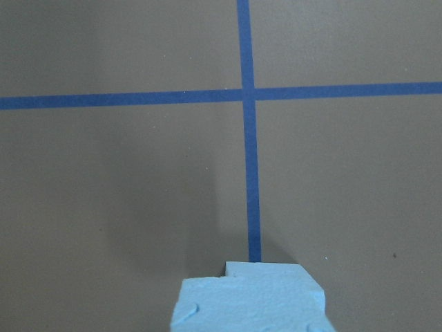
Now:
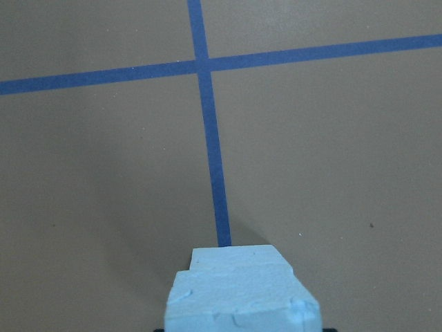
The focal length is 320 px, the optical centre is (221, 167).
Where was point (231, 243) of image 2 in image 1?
[261, 260]
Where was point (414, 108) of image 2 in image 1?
out of view
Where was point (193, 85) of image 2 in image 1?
[238, 112]
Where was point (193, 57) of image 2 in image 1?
[240, 86]
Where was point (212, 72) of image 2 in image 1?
[256, 101]
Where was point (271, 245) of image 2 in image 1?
[299, 265]
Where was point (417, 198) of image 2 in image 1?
[439, 234]
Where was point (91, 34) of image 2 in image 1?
[149, 59]
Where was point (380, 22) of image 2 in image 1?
[418, 65]
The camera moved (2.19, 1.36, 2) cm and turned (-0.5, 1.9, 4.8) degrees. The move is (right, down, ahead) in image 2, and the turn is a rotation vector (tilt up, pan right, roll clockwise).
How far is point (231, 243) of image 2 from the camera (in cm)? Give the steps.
Same point in image 1: (261, 260)
Lens distortion: small
With the camera's turn undone = (261, 260) rotated by (0.5, -1.9, -4.8) degrees = (258, 253)
Parallax in x = 258 - 231 = 27 px
Pixels from centre = 258 - 221 = 37 px
Depth = (focal length × move right - pixels from centre × move ahead) / parallax = (320 × 2.19 - 37 × 2) / 27 = (700.8 - 74) / 27 = 626.8 / 27 = 23.2 cm
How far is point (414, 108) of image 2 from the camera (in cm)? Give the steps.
Same point in image 1: out of view, so can't triangulate
Depth ≈ 24.8 cm
